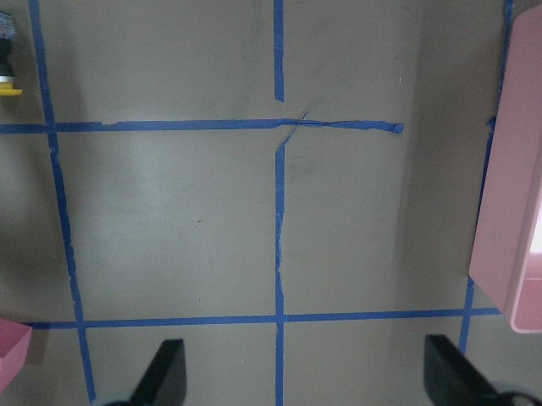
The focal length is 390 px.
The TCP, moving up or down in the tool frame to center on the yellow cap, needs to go fifteen centimetres up.
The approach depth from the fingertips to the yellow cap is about twenty-three centimetres.
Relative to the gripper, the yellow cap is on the left.
